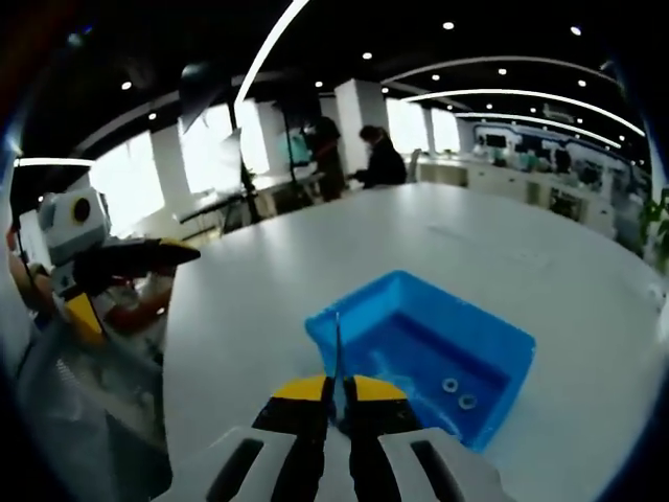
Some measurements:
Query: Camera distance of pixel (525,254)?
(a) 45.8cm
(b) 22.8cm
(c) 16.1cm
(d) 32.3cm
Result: d
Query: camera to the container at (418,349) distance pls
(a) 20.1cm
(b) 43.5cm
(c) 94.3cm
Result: a
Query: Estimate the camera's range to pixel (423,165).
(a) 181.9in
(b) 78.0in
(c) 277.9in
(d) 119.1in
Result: d
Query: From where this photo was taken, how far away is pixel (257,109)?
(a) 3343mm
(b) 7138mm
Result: a
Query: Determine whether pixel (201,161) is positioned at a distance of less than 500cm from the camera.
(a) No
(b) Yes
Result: b
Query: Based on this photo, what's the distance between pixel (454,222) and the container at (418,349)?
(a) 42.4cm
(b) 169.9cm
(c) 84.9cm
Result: a
